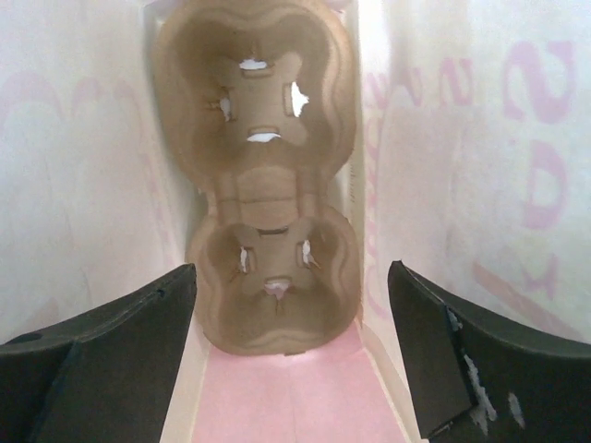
measured depth of the surface at <452, 295> (centimetres) = 10.7
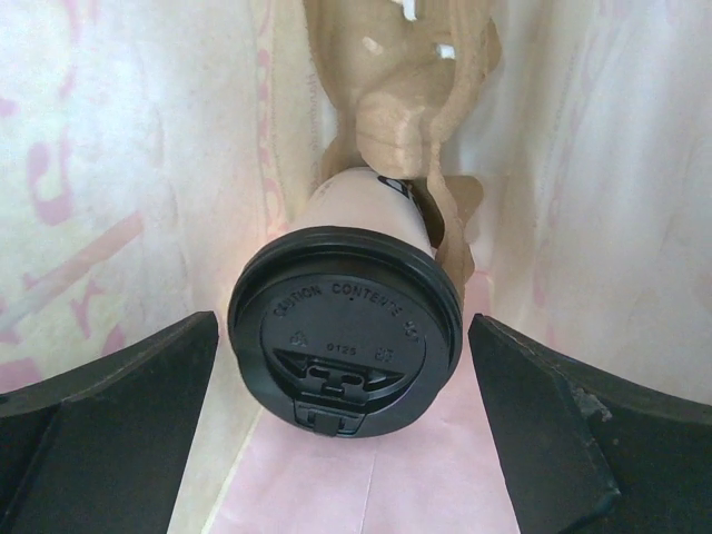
measured depth of the surface at <433, 333> (centimetres) = 14.1
